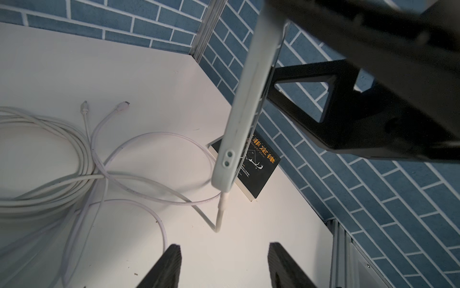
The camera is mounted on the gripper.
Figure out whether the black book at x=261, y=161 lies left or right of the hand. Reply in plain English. To reach the black book at x=261, y=161, the hand has to go right.
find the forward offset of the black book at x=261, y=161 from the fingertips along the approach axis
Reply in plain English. For the fingertips to be even with the black book at x=261, y=161, the arm must advance 12.0 inches.
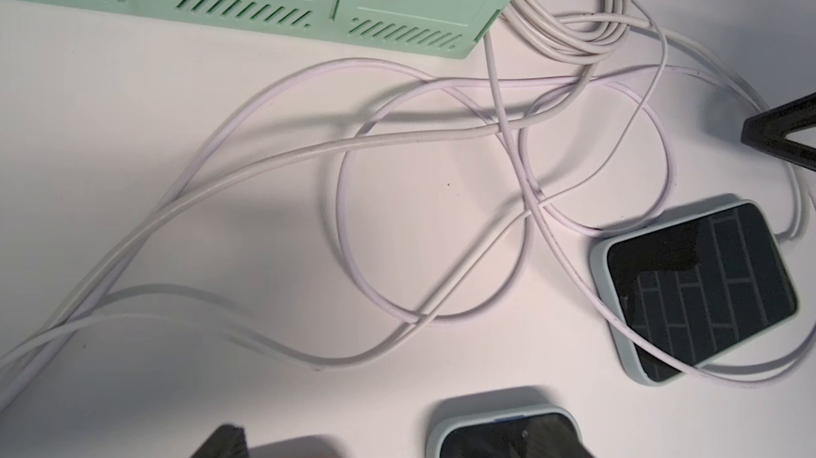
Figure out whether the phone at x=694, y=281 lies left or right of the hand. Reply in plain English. To reach the phone at x=694, y=281, the hand has to go right.
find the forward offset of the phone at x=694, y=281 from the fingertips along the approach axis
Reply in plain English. For the fingertips to be even with the phone at x=694, y=281, the arm must advance 5.1 inches.
